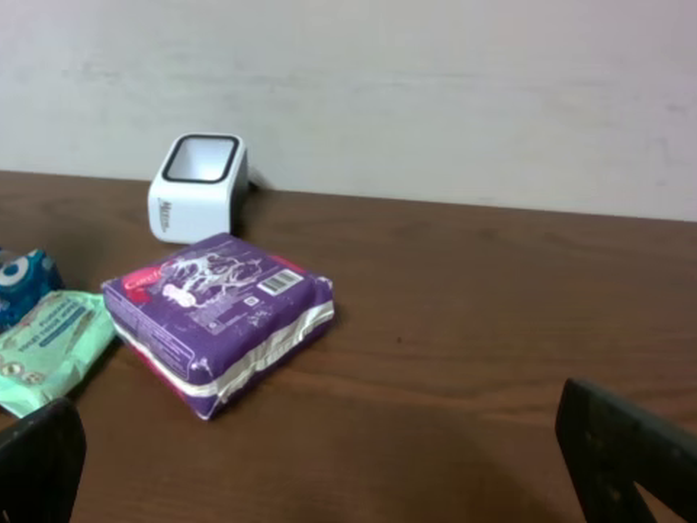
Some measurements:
**Question:** If a portrait-mode effect kept the foreground crisp and blurred the background, which of the purple pack at (219,310) or the white barcode scanner at (198,193) would end up blurrier?
1: the purple pack 2: the white barcode scanner
**Answer:** 2

**Question:** Applying a synthetic depth-of-field filter focused right near the lens, which would lose more detail, the purple pack at (219,310) or the white barcode scanner at (198,193)?
1: the white barcode scanner 2: the purple pack
**Answer:** 1

**Question:** If you pan a magnifier downward starting at the photo's top edge, which of the mint-green packet at (32,363) or the white barcode scanner at (198,193) does it pass over first?
1: the mint-green packet 2: the white barcode scanner
**Answer:** 2

**Question:** Pulling a blind down over this picture from the top, which disappears first: the white barcode scanner at (198,193) or the purple pack at (219,310)?
1: the white barcode scanner 2: the purple pack
**Answer:** 1

**Question:** Pulling a string tight with the white barcode scanner at (198,193) as the anchor and the mint-green packet at (32,363) as the far end, which way does it stretch in the image, right or left?
1: right 2: left
**Answer:** 2

**Question:** Choose false or true: the mint-green packet at (32,363) is to the left of the purple pack at (219,310).
1: false 2: true
**Answer:** 2

